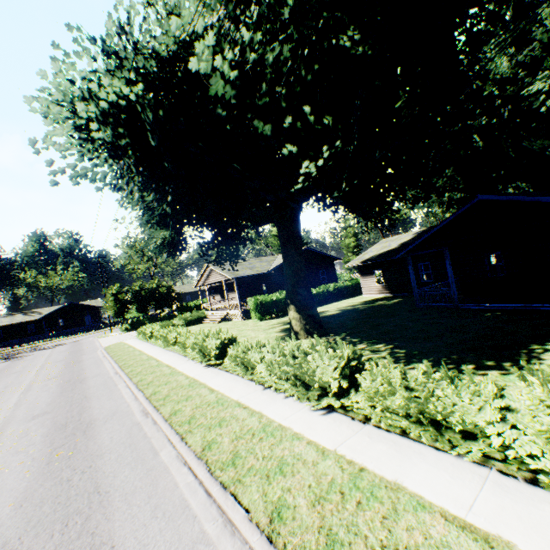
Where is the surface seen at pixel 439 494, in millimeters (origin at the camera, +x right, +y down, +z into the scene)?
(2370, 3163, 3961)

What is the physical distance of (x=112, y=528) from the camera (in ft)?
15.0

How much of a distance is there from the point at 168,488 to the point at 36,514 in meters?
2.51

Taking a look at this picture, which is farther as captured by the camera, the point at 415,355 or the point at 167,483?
the point at 415,355

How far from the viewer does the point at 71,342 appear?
3878cm

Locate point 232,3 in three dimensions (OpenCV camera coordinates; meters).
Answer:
(-1.13, -7.18, 7.28)

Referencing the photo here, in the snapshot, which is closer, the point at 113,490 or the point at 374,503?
the point at 374,503

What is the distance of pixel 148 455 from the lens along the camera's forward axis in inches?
258

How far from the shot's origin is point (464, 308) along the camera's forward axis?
1545cm

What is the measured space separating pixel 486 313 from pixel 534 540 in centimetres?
1301

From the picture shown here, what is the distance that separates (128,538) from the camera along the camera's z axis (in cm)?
432

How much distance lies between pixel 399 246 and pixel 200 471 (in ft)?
83.2

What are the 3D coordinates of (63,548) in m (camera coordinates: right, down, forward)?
(-3.35, 4.32, 4.34)

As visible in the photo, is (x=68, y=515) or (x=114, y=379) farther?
(x=114, y=379)

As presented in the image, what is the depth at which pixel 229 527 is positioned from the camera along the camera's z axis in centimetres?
419

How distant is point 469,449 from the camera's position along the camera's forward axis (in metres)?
4.58

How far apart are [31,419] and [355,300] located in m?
24.7

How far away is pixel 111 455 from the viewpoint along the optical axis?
6.89m

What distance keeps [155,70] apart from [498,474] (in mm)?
15729

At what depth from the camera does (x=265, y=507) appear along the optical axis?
429 cm

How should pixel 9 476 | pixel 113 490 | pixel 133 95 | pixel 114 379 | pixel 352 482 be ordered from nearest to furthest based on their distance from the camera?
pixel 352 482 → pixel 113 490 → pixel 9 476 → pixel 133 95 → pixel 114 379

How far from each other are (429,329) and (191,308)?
39.3 metres

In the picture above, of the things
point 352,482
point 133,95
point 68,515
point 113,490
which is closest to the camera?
point 352,482
